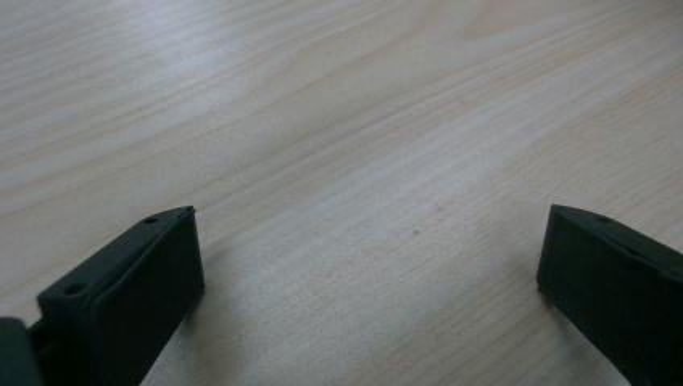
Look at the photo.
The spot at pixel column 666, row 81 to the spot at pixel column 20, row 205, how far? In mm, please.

Straight line: 232 mm.

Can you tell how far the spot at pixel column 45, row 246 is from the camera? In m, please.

Close to 0.101 m.

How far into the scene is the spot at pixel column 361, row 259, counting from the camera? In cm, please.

The camera is 10.1 cm from the spot at pixel column 361, row 259.

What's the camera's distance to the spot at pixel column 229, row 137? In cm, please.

It's about 12.0 cm away.

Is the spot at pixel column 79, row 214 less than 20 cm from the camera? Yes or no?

yes

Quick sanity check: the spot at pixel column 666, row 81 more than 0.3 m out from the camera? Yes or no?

no

